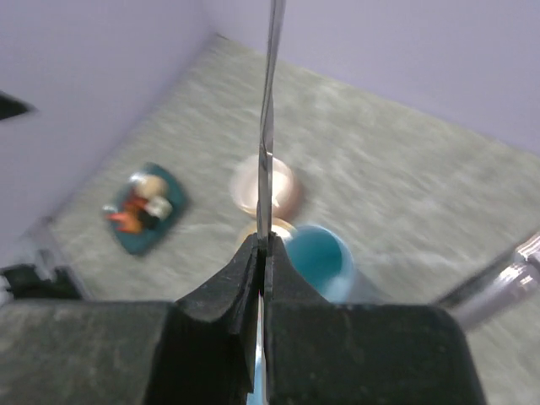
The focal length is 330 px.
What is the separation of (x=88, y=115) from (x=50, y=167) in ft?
0.543

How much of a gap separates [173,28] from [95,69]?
0.232 m

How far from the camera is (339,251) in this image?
0.513m

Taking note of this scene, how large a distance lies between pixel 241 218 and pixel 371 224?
0.250 metres

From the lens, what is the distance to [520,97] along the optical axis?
17.98 inches

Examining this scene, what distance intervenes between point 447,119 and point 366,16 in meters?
0.228

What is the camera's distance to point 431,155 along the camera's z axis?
1.879 feet

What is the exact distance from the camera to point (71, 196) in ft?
2.964

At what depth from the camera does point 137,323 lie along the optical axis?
0.032 m

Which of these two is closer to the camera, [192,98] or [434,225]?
[434,225]

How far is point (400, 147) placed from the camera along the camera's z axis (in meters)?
0.600

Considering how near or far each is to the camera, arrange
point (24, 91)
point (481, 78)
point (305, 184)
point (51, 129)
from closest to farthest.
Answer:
point (481, 78)
point (305, 184)
point (24, 91)
point (51, 129)

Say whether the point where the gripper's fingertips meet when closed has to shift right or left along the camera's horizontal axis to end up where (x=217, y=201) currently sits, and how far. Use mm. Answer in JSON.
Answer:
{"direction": "left", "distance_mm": 119}

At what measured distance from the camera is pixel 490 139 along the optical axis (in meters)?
0.547

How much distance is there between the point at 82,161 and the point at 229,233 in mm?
521

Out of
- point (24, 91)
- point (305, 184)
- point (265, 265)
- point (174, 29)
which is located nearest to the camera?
point (265, 265)

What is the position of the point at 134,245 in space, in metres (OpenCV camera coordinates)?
(-0.303, 0.097, 0.708)

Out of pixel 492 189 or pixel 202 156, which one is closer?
pixel 492 189

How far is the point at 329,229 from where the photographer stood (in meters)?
0.584

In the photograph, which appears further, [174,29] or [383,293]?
[174,29]

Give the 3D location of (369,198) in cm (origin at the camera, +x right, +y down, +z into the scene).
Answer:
(16.4, -0.4, 58.1)

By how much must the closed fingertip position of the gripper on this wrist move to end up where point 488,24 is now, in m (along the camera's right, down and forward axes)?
(0.268, -0.237, 0.256)

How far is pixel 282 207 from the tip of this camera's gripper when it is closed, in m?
0.457

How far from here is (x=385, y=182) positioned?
0.583 m

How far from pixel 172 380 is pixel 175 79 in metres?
1.011

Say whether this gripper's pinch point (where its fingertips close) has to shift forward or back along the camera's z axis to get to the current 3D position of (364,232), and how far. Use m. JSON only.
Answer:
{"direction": "forward", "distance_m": 0.410}

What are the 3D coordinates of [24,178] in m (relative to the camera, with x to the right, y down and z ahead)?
(-0.623, -0.055, 0.811)
